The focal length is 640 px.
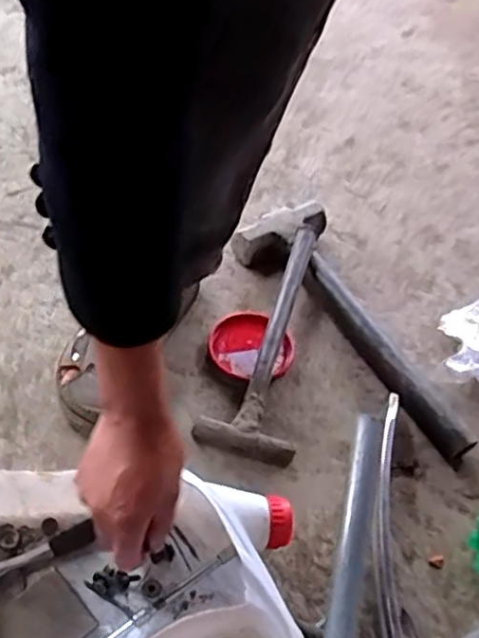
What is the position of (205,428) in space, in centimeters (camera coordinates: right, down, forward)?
(-3.6, 11.6, 64.5)

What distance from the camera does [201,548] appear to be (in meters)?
0.549

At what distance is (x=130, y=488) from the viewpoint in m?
0.442

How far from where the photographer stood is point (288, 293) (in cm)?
73.9

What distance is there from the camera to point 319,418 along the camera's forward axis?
2.258ft

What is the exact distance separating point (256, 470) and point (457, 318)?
31.7 centimetres

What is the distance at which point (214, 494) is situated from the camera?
1.666 feet

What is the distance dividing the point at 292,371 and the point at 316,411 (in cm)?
5.4

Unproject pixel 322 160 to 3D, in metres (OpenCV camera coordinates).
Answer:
(0.106, -0.198, 0.978)

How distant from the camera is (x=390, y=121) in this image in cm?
104.4

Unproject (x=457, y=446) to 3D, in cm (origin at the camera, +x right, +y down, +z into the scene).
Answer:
(22.1, 13.8, 66.8)

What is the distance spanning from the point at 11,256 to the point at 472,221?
0.591m

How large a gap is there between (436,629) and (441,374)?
0.279 meters

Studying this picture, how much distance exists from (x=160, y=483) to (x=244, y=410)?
20.1cm

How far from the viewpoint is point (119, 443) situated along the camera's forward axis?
447 millimetres

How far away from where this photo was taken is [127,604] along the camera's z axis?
514 mm

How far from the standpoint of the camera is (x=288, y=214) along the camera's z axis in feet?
2.734
